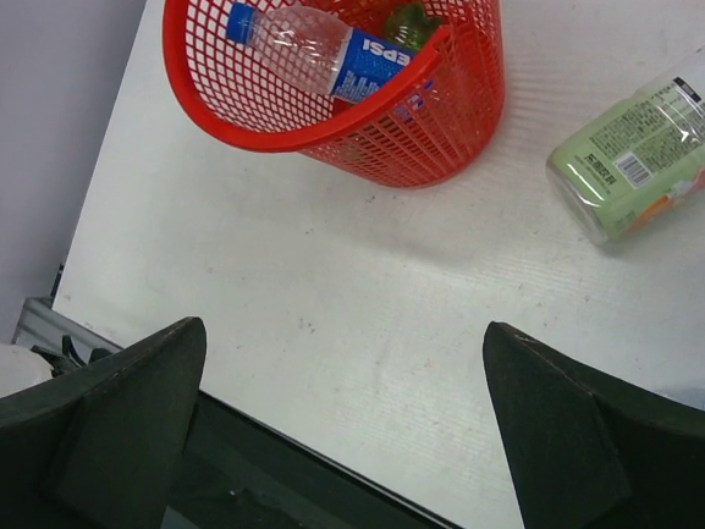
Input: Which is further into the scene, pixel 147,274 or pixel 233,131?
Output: pixel 147,274
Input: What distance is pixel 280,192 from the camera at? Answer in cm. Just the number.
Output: 56.1
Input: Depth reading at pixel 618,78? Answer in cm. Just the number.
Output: 41.4
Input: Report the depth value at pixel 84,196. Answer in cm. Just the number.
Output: 78.5
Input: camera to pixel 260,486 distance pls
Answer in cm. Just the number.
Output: 51.3
